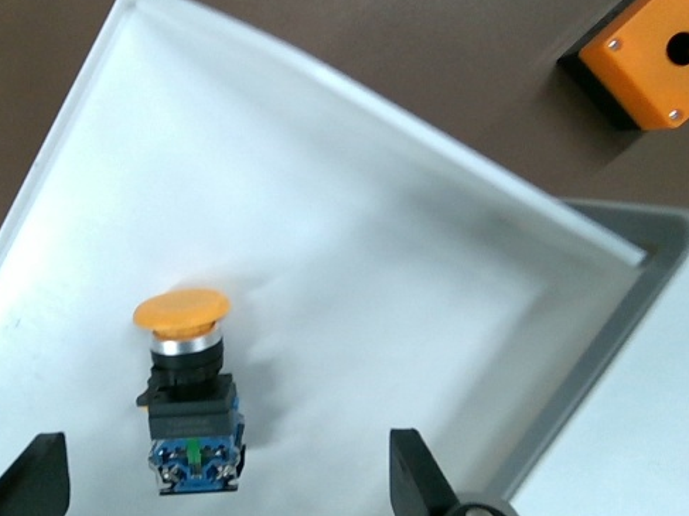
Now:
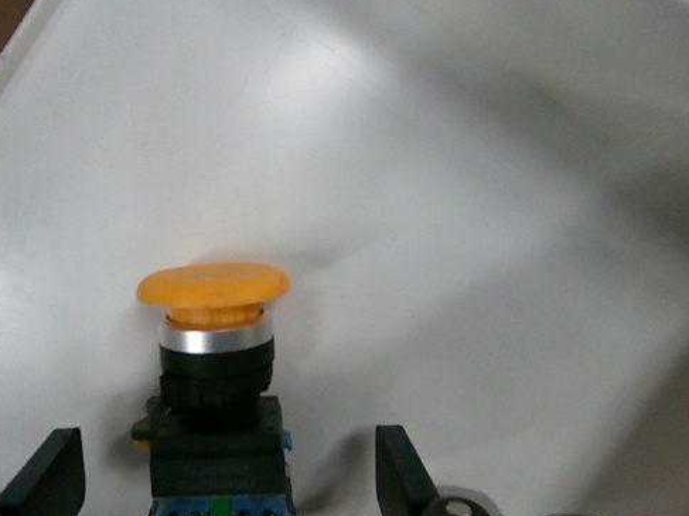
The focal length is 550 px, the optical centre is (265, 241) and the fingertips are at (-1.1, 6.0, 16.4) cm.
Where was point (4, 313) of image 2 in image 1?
[53, 327]
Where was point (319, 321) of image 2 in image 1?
[258, 322]
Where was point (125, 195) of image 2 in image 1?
[124, 247]
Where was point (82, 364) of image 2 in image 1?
[105, 356]
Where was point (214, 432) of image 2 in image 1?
[185, 400]
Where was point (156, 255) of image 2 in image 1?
[147, 284]
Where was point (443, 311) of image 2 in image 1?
[341, 311]
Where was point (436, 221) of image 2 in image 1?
[334, 252]
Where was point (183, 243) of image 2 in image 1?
[164, 275]
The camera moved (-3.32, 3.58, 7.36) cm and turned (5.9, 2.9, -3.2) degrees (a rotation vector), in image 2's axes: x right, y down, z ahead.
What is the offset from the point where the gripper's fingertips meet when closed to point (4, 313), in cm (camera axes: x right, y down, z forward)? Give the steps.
Match in image 1: (53, 327)
Lens distortion: small
Without the rotation = (53, 327) rotated by (-5.9, -2.9, 3.2) degrees = (9, 375)
Disparity in y = 375 − 313 = 62 px
Pixels from centre = 375 − 241 = 134 px
Depth = (focal length × move down − pixels from centre × move ahead) / disparity = (550 × 3.58 − 134 × 7.36) / 62 = (1969 − 986.24) / 62 = 982.76 / 62 = 15.9 cm
Right of the camera = (x − centre x) × depth / focal length = (4 − 265) × 15.9 / 550 = -7.5 cm
Down from the camera = (y − centre y) × depth / focal length = (313 − 241) × 15.9 / 550 = 2.1 cm
From the fingertips = (right, down, depth) − fingertips = (-7.5, 2.1, 15.9) − (-1.1, 6.0, 16.4) = (-6.4, -3.9, -0.5) cm
Between the fingers? no
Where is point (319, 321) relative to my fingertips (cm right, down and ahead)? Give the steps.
Match in image 1: (258, 322)
Lens distortion: small
Without the rotation = (258, 322) rotated by (-5.9, -2.9, 3.2) degrees = (223, 380)
Disparity in x = 223 − 319 = -96 px
Pixels from centre = 223 − 265 = -42 px
Depth = (focal length × move right − pixels from centre × move ahead) / disparity = (550 × (-3.32) − (-42) × 7.36) / (-96) = (-1826 − (-309.12)) / (-96) = -1516.88 / (-96) = 15.8 cm
Right of the camera = (x − centre x) × depth / focal length = (319 − 265) × 15.8 / 550 = 1.6 cm
Down from the camera = (y − centre y) × depth / focal length = (321 − 241) × 15.8 / 550 = 2.3 cm
From the fingertips = (right, down, depth) − fingertips = (1.6, 2.3, 15.8) − (-1.1, 6.0, 16.4) = (2.7, -3.7, -0.6) cm
Between the fingers? no
